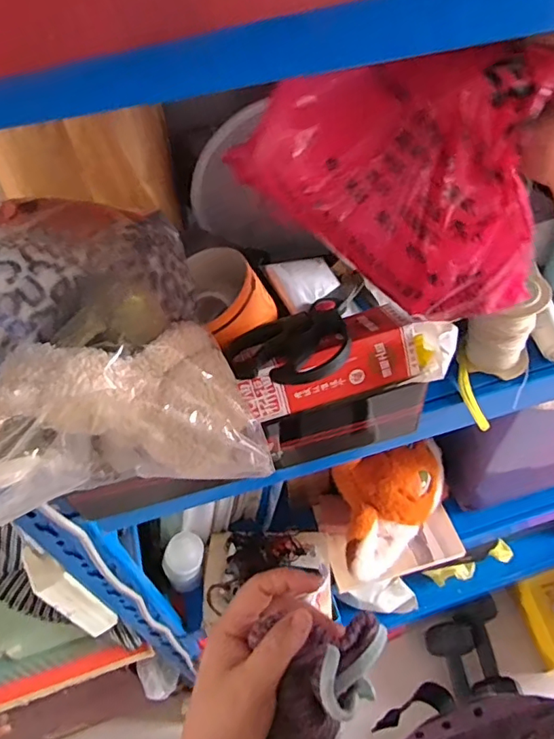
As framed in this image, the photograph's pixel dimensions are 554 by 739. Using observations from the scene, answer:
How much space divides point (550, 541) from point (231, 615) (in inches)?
42.82

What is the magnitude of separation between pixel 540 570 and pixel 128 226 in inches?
46.53

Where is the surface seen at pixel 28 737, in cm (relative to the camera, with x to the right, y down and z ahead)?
(-47.6, 70.9, 102.4)

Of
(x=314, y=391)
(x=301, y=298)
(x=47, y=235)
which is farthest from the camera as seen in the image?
(x=301, y=298)

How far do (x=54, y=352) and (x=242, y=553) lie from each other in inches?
23.10

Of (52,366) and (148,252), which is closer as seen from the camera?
(52,366)

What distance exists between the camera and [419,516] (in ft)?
2.425

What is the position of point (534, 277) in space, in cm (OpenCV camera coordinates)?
(22.2, -7.9, 44.6)

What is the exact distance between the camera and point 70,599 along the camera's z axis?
0.537m

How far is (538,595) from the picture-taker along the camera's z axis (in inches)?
46.51

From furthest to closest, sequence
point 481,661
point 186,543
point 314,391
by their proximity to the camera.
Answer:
point 481,661
point 186,543
point 314,391

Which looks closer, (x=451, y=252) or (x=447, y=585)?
(x=451, y=252)

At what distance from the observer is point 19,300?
1.011 ft

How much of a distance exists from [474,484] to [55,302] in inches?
27.20

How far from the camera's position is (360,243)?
34.2cm

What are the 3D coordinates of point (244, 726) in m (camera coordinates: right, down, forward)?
(-0.018, 0.202, 0.297)

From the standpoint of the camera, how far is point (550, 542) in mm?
1175

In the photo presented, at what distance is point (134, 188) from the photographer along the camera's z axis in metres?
0.465

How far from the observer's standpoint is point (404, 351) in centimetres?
39.6

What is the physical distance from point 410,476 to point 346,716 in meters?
0.445

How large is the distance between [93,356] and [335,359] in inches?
6.26

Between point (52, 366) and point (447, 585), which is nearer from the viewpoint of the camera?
point (52, 366)

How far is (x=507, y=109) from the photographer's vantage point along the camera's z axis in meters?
0.266
